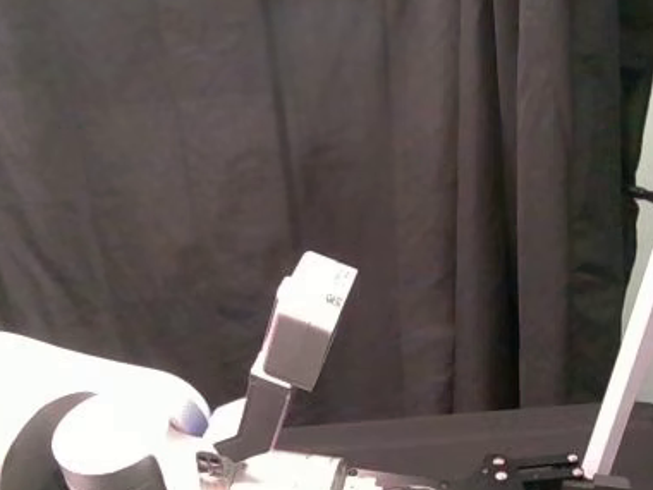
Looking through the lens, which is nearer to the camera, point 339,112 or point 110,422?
point 110,422

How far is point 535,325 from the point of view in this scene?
0.841 m

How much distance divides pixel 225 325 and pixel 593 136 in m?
0.729

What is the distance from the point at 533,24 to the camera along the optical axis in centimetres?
80.5

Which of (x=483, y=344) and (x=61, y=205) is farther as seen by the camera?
(x=61, y=205)

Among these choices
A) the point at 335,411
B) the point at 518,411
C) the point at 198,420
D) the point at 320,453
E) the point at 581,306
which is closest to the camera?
the point at 198,420

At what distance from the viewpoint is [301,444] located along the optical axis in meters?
0.667

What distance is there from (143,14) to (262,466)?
1.003 m

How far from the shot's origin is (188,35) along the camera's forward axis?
45.94 inches

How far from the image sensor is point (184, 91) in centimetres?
118.6

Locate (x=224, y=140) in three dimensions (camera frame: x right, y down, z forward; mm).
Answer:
(-173, -177, 1190)

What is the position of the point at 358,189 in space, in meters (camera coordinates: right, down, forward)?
(0.055, -0.092, 1.166)

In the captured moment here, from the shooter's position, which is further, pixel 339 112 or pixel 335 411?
pixel 335 411

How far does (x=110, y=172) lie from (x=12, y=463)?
3.046 ft

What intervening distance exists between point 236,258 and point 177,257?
109mm

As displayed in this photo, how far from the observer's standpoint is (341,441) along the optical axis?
0.669 metres

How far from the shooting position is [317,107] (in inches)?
45.49

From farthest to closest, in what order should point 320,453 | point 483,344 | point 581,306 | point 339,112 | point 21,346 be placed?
1. point 339,112
2. point 483,344
3. point 581,306
4. point 320,453
5. point 21,346

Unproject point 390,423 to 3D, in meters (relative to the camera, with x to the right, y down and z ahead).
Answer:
(0.067, 0.187, 0.693)

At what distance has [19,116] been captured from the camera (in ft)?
4.087

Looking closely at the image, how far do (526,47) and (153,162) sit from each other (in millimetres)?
680

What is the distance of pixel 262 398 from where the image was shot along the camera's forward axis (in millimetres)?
287

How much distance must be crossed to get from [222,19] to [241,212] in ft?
1.038
